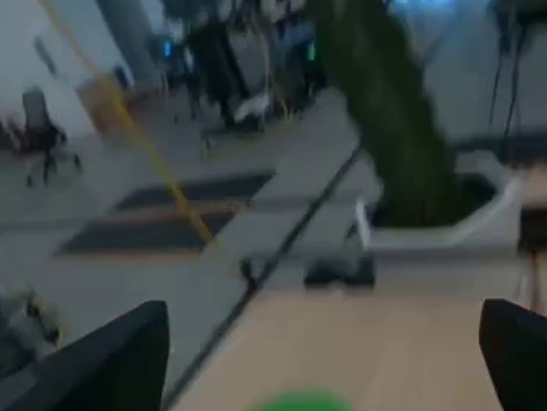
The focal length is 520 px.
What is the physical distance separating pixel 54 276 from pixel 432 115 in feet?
10.429

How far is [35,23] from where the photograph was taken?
15.952ft

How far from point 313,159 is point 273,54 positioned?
4.837ft

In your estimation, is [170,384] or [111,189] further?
[111,189]

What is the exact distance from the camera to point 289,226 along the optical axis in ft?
8.720

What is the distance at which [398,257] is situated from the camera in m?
0.413

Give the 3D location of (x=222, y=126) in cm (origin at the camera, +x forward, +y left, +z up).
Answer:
(463.9, 44.9, 70.0)

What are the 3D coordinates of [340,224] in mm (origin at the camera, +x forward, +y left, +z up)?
(2478, -322, -94)

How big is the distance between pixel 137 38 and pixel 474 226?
5221 millimetres

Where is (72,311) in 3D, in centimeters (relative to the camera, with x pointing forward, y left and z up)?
(269.5, 106.4, -56.4)

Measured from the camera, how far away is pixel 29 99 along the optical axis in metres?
4.947

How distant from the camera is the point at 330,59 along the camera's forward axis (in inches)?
15.56

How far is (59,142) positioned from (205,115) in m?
1.497

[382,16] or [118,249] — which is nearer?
[382,16]

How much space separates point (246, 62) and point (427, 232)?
425.9 cm

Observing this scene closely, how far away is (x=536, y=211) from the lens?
1.915 feet

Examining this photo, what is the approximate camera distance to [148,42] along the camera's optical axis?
16.858 feet

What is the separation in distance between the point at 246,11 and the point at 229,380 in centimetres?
436.7

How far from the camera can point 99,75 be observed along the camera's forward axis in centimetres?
519.6

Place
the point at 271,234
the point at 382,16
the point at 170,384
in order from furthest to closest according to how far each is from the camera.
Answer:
the point at 271,234
the point at 170,384
the point at 382,16

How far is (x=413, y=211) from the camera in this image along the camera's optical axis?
1.399 ft

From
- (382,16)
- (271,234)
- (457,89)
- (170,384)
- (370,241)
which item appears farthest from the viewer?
(457,89)

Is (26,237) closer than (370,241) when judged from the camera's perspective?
No
